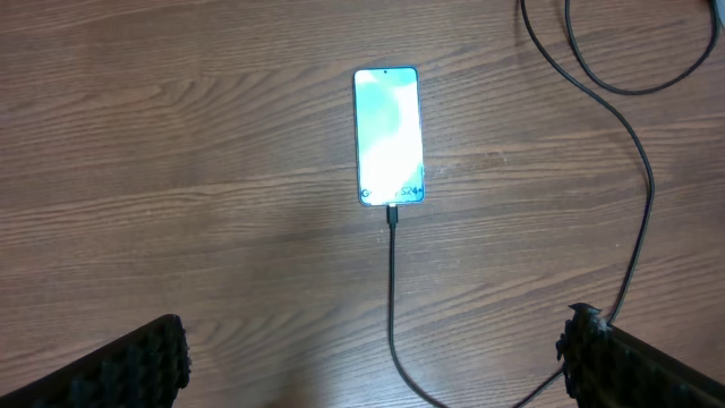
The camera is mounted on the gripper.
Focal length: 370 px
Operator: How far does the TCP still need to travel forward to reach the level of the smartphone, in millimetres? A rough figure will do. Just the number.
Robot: 350
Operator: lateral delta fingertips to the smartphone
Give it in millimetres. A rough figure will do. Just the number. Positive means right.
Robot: 29
